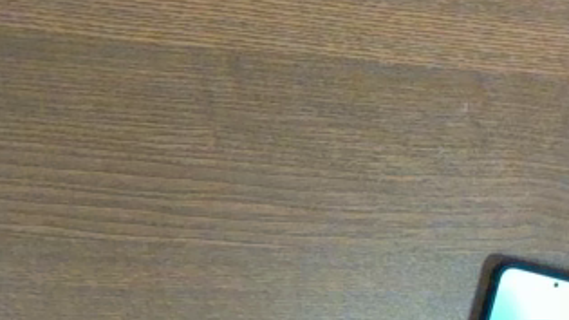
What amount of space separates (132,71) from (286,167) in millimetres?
97

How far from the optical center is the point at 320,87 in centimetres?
32.9

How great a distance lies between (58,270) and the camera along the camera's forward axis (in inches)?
11.59

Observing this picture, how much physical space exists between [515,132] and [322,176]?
4.81 inches

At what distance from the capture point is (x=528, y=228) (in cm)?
36.1

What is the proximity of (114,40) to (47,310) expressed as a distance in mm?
144

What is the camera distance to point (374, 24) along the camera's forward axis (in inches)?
13.27

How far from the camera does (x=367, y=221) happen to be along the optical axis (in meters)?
0.34

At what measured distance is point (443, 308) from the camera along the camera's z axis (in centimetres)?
34.7

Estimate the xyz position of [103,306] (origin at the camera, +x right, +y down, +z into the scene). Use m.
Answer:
(-0.095, 0.077, 0.300)

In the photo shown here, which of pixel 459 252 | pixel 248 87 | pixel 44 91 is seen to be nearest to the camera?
pixel 44 91

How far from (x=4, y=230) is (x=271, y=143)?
0.15 meters

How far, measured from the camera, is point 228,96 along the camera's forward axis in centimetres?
31.7

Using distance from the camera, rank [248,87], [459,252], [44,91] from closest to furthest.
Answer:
[44,91], [248,87], [459,252]

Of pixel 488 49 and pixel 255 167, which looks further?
pixel 488 49

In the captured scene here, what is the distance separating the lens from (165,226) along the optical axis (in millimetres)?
308

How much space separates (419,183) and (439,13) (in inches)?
3.86

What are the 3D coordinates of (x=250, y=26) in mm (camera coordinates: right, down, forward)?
(-19, -72, 320)

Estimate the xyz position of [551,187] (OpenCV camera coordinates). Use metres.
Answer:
(0.160, 0.017, 0.365)

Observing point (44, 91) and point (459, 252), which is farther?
point (459, 252)

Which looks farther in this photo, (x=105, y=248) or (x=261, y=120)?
(x=261, y=120)

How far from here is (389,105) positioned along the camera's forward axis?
339 mm

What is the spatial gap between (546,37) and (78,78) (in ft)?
0.89
